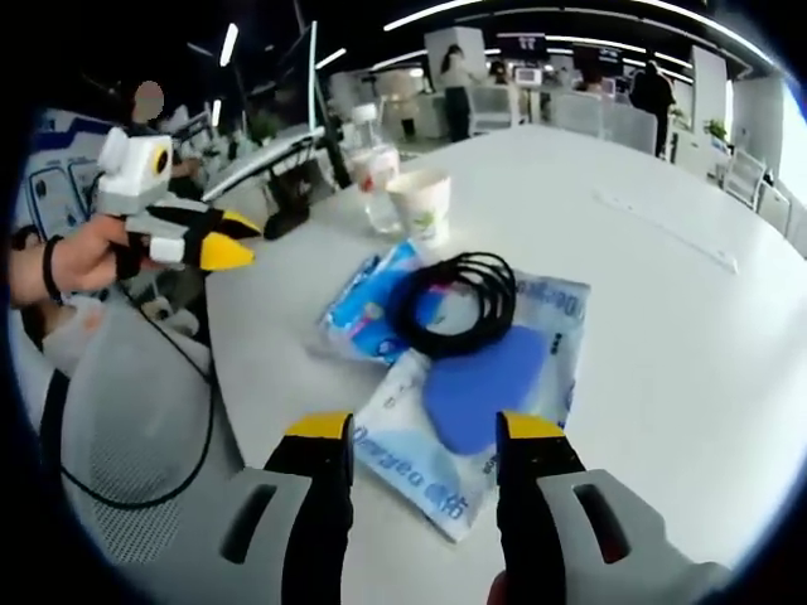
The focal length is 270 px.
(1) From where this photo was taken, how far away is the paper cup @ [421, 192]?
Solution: roughly 26.3cm
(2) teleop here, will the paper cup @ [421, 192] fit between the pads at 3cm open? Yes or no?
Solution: no
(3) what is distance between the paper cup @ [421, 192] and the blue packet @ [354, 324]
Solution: roughly 15.1cm
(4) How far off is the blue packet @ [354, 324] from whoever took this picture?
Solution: roughly 21.1cm
